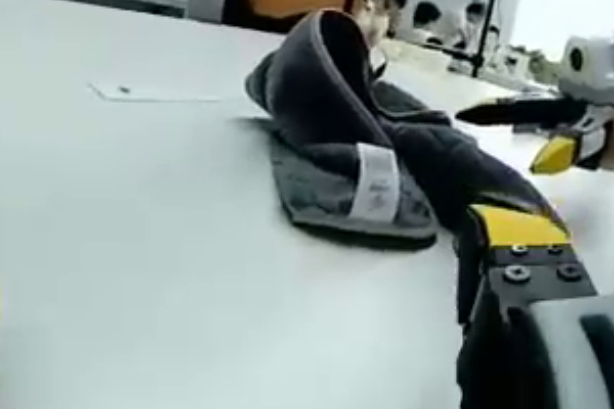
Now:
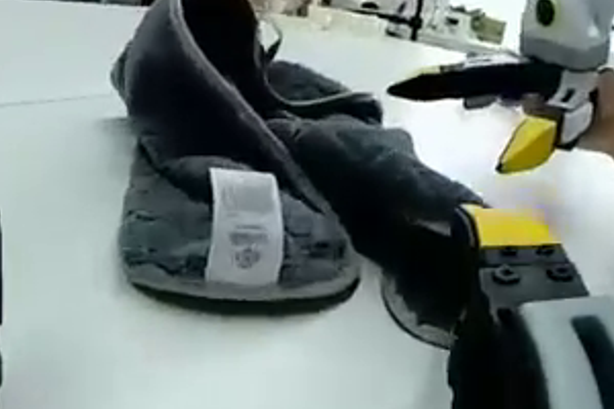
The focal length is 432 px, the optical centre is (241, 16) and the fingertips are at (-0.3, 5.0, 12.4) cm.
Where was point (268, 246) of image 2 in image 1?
[390, 196]
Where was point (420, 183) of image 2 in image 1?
[483, 163]
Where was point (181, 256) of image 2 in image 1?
[335, 201]
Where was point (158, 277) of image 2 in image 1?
[318, 215]
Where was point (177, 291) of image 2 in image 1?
[329, 225]
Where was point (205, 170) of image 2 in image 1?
[338, 151]
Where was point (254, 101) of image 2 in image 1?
[369, 108]
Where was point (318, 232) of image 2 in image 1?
[415, 196]
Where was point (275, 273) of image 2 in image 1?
[392, 214]
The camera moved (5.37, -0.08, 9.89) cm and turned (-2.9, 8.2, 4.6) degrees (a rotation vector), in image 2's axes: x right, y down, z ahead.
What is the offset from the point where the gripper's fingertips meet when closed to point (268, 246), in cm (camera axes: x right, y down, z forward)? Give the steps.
In image 1: (390, 196)
Lens distortion: large, but it has little effect on this depth
Corrected for the turn = (390, 196) rotated by (2.9, -8.2, -4.6) degrees = (334, 155)
Disparity in y = 155 - 246 = -91 px
Pixels from centre = 155 - 16 = 139 px
Depth = (focal length * move down - pixels from centre * move ahead) / disparity = (432 * (-0.08) - 139 * 9.89) / (-91) = (-34.56 - 1374.71) / (-91) = -1409.27 / (-91) = 15.5 cm
Right of the camera ≈ 1.1 cm
Down from the camera ≈ 9.3 cm
From the fingertips = (right, down, depth) - fingertips = (1.1, 9.3, 15.5) - (-0.3, 5.0, 12.4) = (1.4, 4.3, 3.1) cm
Between the fingers? no
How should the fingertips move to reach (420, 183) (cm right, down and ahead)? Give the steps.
In image 1: (483, 163)
Lens distortion: too large to triangulate
Estimated depth ≈ 17.9 cm
Right of the camera ≈ 8.4 cm
Down from the camera ≈ 7.8 cm
From the fingertips = (right, down, depth) - fingertips = (8.4, 7.8, 17.9) - (-0.3, 5.0, 12.4) = (8.7, 2.8, 5.5) cm
Between the fingers? no
